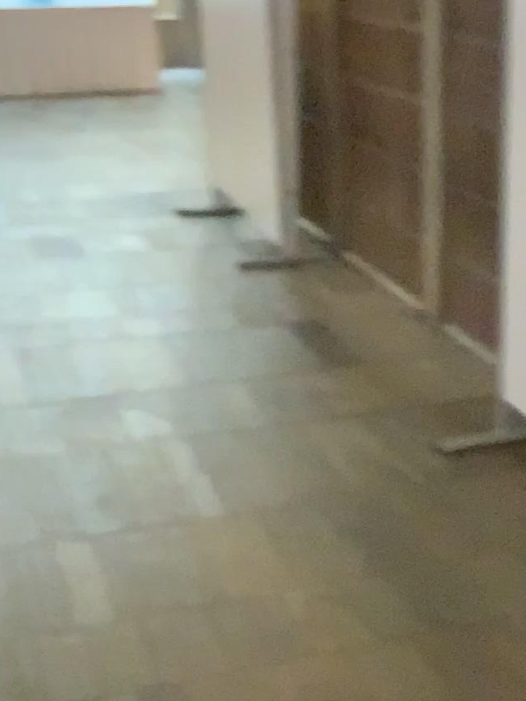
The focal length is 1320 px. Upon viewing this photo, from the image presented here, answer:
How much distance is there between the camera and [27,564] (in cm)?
327

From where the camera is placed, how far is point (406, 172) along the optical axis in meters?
5.02

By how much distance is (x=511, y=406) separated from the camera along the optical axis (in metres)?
3.86

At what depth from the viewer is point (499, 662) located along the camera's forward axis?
2.71m

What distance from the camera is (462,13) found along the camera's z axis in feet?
14.6

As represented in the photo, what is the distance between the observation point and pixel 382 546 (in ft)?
10.7

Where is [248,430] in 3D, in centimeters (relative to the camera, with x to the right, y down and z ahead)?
(-5, 24, 406)

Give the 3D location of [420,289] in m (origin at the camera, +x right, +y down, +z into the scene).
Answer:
(0.59, -0.23, 4.97)

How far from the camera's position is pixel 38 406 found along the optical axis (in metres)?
4.33

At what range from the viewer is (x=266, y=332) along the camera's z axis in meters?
4.99

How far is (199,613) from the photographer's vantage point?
2989 millimetres
